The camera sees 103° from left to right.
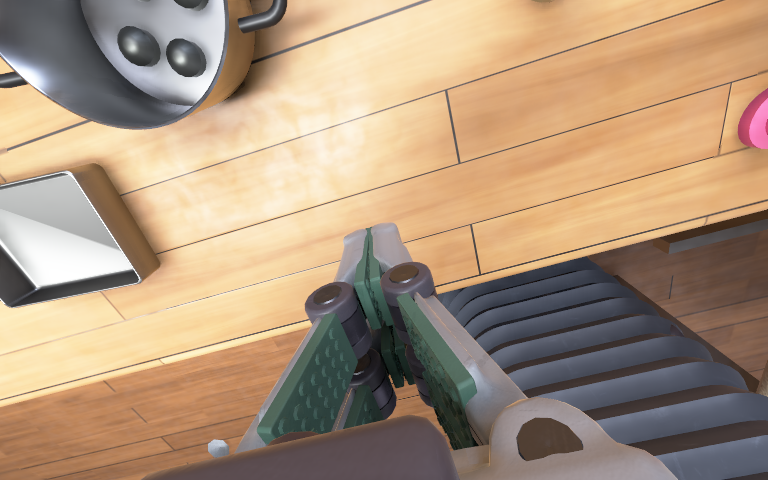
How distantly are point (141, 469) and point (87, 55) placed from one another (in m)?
2.499

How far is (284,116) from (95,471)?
2.687 m

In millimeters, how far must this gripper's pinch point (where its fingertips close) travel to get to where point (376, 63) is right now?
266

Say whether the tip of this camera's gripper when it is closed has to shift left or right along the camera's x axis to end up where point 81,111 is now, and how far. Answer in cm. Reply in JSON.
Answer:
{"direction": "left", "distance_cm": 24.0}

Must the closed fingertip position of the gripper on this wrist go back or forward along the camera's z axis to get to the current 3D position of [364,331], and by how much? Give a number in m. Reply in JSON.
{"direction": "back", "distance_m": 0.038}

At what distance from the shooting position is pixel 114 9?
0.279 meters

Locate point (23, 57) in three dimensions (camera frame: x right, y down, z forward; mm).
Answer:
(-274, -139, 232)

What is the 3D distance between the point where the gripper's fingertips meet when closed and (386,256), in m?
0.032

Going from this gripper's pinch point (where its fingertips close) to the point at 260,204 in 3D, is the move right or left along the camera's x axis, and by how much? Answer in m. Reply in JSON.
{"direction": "left", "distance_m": 0.150}

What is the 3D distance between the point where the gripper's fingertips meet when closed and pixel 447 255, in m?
0.286

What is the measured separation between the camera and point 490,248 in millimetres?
405

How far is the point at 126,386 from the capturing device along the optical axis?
1.529 meters

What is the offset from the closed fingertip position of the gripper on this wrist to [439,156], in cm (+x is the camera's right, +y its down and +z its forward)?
(6.3, -11.8, 21.7)

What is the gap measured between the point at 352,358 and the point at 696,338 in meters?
1.385

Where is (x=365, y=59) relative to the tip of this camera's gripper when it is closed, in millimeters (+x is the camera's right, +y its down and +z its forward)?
(-19, -204, 173)

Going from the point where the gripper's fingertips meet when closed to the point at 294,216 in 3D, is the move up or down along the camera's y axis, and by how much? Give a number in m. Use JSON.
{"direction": "up", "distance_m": 0.051}

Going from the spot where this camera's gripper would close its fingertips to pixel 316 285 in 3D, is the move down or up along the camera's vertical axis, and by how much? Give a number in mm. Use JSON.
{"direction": "down", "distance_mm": 41}

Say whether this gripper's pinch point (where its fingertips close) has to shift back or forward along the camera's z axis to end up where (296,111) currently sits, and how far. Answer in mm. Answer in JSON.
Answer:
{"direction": "forward", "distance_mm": 192}

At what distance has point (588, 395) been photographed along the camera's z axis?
340 millimetres

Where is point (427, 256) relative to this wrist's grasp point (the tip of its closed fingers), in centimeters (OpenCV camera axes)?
(5.7, 0.0, 27.3)
